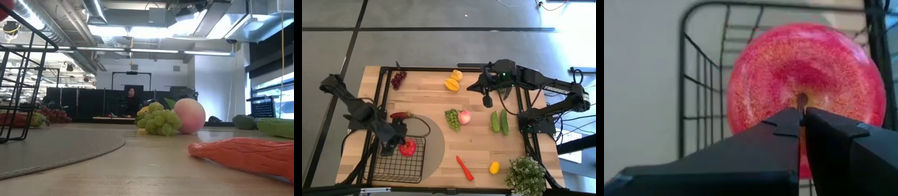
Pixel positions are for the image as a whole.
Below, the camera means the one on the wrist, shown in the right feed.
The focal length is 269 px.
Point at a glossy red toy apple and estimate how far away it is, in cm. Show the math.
Pixel: (803, 83)
Opposite edges: (728, 80), (879, 72)
Apparent size = sqrt((879 - 728)^2 + (80 - 72)^2) = 151 px
Physical size: about 7.3 cm
Depth = focal length * physical size / apparent size = 269 * 7.3 / 151 = 13.0 cm
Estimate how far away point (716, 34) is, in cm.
32.0
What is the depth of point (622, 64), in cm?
28.8
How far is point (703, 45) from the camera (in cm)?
31.4
